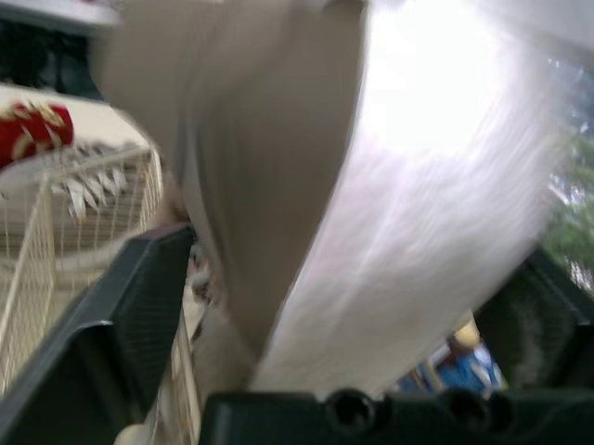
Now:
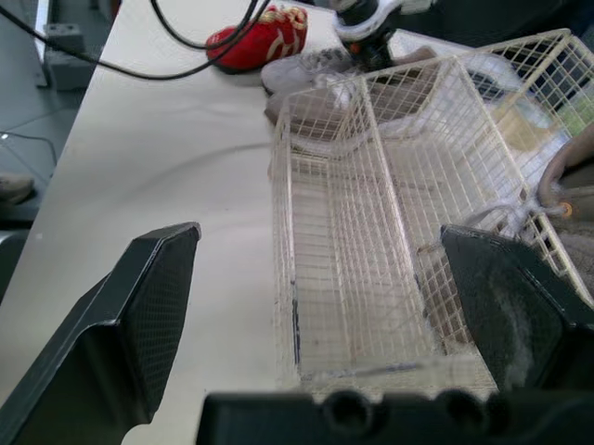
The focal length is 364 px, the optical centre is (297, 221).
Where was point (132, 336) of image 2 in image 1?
on the gripper
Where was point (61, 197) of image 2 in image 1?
out of view
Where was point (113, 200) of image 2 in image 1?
out of view
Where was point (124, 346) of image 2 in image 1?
on the gripper
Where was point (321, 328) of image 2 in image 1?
out of view
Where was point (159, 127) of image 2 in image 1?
out of view
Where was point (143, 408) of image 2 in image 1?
on the gripper
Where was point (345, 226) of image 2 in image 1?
hidden
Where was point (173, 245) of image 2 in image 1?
on the gripper
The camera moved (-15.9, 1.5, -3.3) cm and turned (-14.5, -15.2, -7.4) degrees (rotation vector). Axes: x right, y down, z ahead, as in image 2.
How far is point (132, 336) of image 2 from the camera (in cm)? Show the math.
Same point in image 1: it moves with the camera, so can't triangulate
Estimated depth ≈ 6.1 cm
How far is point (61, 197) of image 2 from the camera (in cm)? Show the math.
Same point in image 1: out of view, so can't triangulate
Estimated depth ≈ 33.5 cm
